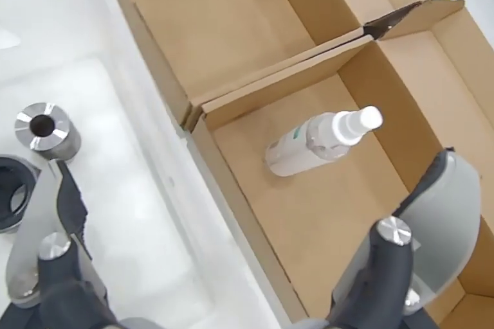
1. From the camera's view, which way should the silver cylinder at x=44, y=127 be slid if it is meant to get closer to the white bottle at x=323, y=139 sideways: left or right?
Right
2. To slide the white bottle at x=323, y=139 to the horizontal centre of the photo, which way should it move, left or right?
Left
